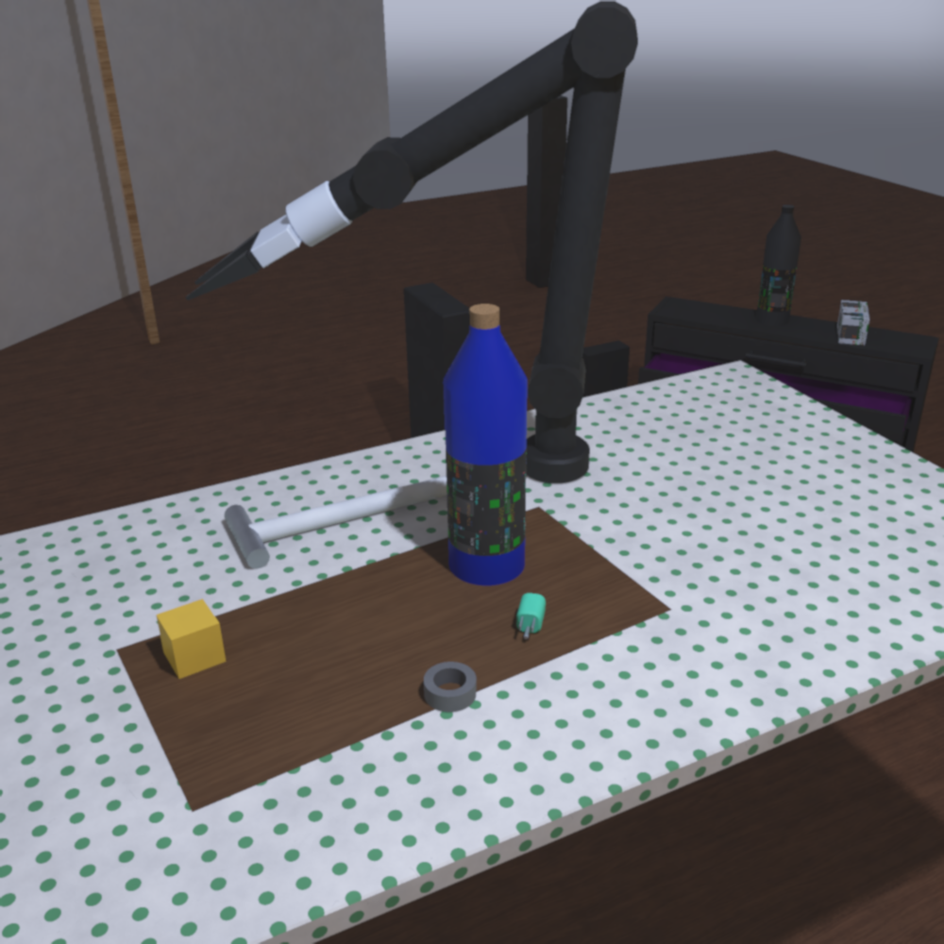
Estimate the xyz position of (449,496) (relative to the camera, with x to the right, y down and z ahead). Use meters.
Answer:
(-0.024, 0.026, 1.119)

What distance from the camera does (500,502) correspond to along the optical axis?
109.6 cm

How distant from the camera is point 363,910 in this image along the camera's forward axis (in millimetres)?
799

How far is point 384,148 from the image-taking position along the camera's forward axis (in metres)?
1.206

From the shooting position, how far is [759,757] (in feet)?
6.605

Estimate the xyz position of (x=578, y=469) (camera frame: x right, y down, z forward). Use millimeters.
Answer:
(139, -3, 1340)

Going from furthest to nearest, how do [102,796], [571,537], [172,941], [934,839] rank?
[934,839] → [571,537] → [102,796] → [172,941]

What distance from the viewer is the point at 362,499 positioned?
1267 mm

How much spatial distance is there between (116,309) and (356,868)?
387.6cm

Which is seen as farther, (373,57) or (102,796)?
(373,57)

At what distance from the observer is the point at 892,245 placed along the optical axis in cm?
489.1

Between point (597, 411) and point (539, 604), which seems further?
point (597, 411)

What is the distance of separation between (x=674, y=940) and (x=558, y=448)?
886 millimetres

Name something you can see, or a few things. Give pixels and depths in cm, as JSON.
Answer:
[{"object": "bottle", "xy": [485, 455], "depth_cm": 106.5}]

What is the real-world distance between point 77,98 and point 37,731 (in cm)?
365.0

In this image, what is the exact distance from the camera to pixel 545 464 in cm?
133.0

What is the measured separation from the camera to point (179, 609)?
3.399ft

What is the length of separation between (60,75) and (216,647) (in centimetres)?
357.4
